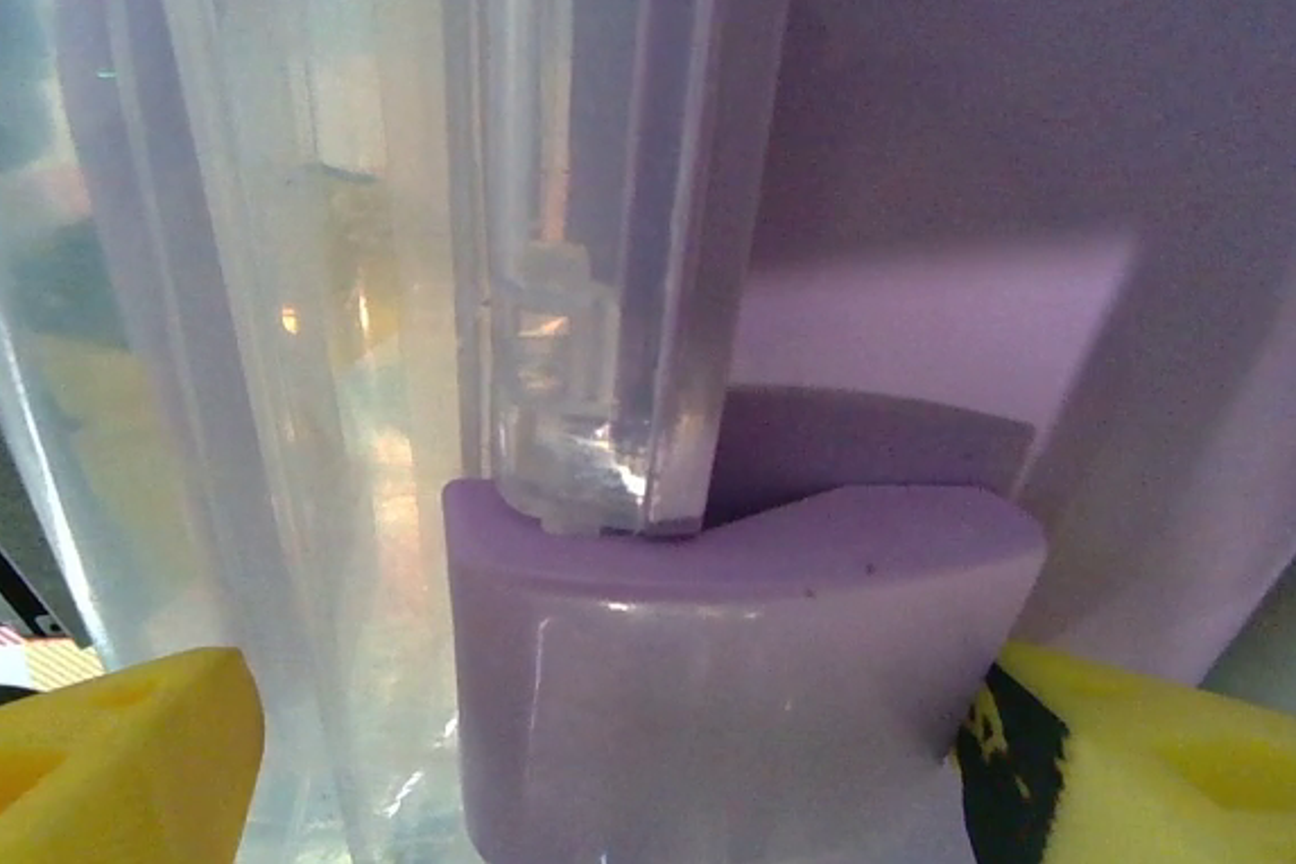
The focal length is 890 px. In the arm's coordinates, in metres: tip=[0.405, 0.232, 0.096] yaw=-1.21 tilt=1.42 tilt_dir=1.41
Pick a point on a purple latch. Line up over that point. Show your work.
Purple latch: at (738, 668)
Where the gripper would land: (1255, 641)
Offset right in the picture ≈ 0.023 m, ignoring height (the point only appears left of the landing spot because of the viewpoint)
Offset up in the picture ≈ 0.008 m, ignoring height (the point only appears below the landing spot because of the viewpoint)
Picture right, in the arm's axes = (cos(yaw), sin(yaw)) = (cos(-1.21), sin(-1.21)) = (0.353, -0.936)
Picture up, in the arm's axes = (-sin(yaw), cos(yaw)) = (0.936, 0.353)
Move = offset right · picture right + offset up · picture up = 0.023 · (0.353, -0.936) + 0.008 · (0.936, 0.353) = (0.016, -0.019) m
Goal = tip + move = (0.405, 0.232) + (0.016, -0.019) = (0.421, 0.213) m
Length of the move = √(0.016² + (-0.019)²) = 0.025 m
Lined up before the move (within 0.02 m)? 0.025 ≥ 0.02, so no
